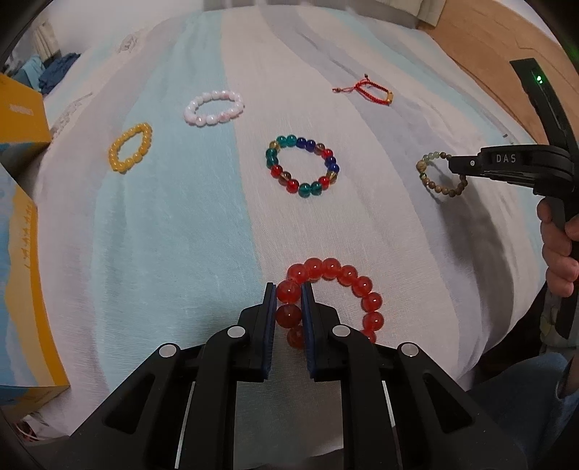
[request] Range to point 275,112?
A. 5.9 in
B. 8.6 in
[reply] B
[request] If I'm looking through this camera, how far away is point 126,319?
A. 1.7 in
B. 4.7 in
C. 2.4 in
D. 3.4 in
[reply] B
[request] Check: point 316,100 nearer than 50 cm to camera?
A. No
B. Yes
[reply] B
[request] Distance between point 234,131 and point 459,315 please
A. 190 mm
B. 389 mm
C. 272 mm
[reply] C
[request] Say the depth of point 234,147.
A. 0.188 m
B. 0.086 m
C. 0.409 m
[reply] A
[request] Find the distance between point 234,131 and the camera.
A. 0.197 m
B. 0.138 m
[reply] A
